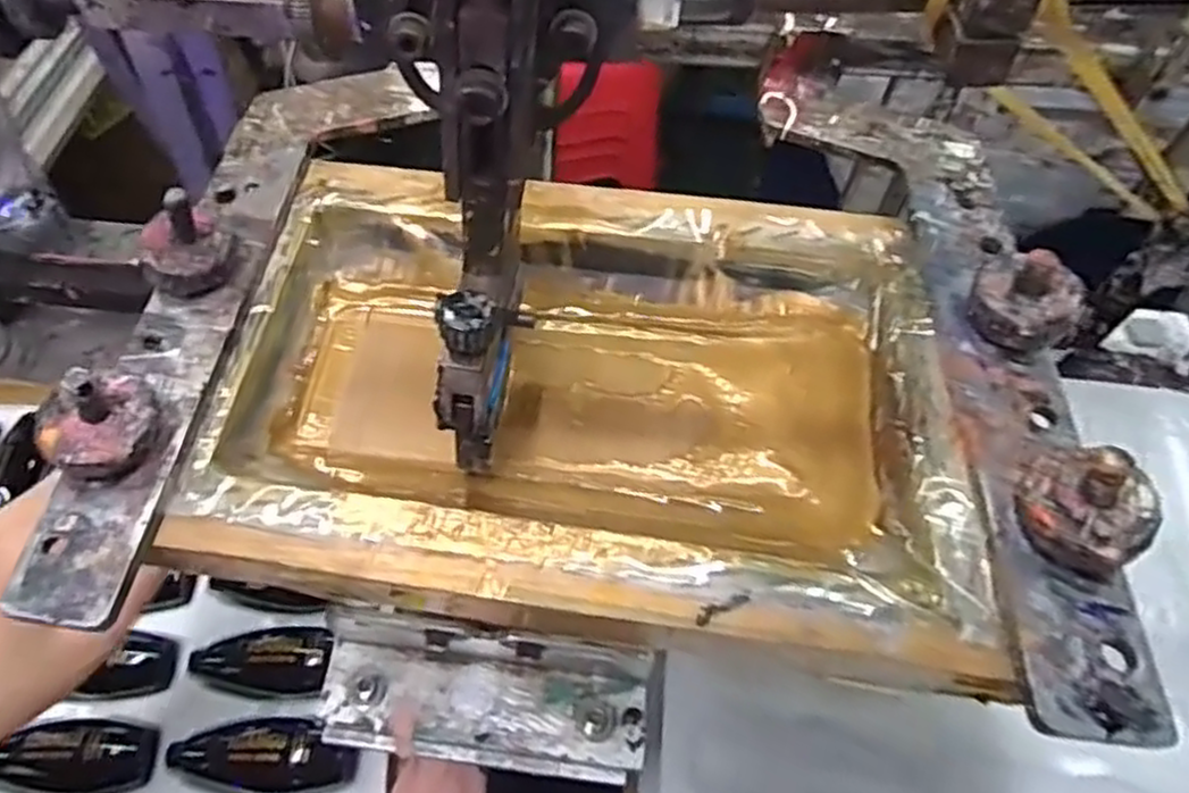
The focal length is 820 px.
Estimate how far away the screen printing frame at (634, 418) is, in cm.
27.4
